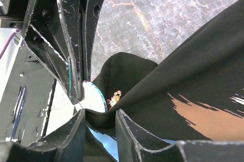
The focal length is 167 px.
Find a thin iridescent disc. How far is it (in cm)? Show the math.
Position in the image: (94, 98)
Edges: (91, 109), (93, 84)
Span in the image = sqrt((93 - 91)**2 + (109 - 84)**2) = 25 px
Physical span ~ 2.3 cm
Distance from the camera = focal length * physical span / span in the image = 167 * 2.3 / 25 = 15.4 cm
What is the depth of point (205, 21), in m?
0.26
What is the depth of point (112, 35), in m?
0.31
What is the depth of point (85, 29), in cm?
13.8
